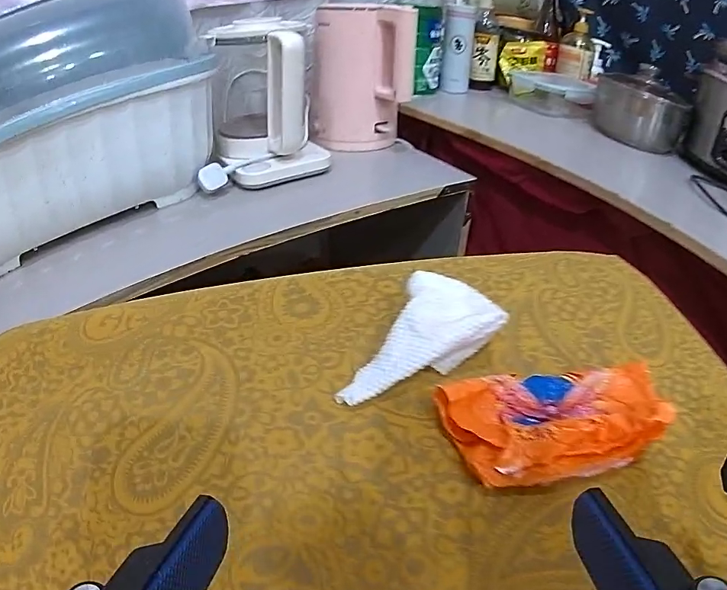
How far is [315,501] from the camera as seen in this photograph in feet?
0.763

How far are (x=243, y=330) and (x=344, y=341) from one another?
76mm

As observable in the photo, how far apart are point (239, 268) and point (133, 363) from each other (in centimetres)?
23.9

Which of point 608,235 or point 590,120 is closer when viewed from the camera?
point 608,235

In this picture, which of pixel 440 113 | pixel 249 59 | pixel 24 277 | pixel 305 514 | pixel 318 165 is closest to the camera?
pixel 305 514

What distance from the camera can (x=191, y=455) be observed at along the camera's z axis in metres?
0.255

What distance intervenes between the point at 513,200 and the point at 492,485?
1.994 ft

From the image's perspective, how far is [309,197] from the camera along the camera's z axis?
0.592 meters

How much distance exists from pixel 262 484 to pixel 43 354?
232mm

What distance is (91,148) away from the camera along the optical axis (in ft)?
1.480

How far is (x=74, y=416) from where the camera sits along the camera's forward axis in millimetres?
275

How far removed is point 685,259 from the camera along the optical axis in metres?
0.521

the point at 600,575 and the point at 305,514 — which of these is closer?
the point at 600,575

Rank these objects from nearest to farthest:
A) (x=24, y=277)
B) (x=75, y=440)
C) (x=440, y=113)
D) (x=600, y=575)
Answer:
(x=600, y=575)
(x=75, y=440)
(x=24, y=277)
(x=440, y=113)

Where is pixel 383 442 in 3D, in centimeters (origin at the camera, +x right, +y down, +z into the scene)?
(1.1, 8.5, 26.3)

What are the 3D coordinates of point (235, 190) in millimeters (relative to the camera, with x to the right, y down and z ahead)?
(-172, -144, 607)

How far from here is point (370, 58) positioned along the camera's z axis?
0.648 meters

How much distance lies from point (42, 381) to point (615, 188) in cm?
64.7

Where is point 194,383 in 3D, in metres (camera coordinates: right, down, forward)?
(-0.115, 0.057, 0.300)

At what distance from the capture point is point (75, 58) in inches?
16.54

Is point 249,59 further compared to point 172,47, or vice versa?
point 249,59

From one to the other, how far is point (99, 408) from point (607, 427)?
0.332 m

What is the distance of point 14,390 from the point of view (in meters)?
0.291
